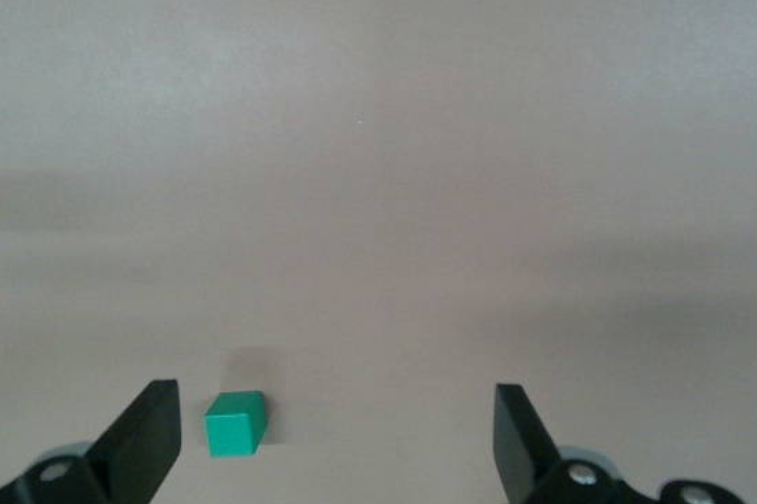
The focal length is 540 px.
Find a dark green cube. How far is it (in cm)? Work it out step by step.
Pixel: (236, 423)
Edge pixels: (234, 393), (237, 456)
Span in the image = √((237 − 234)² + (456 − 393)²) = 63 px
Actual span ≈ 6.5 cm
Depth = focal length × actual span / span in the image = 540 × 6.5 / 63 = 55.7 cm
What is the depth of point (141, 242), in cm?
58.8
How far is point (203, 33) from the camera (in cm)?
55.1
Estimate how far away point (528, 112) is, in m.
0.546
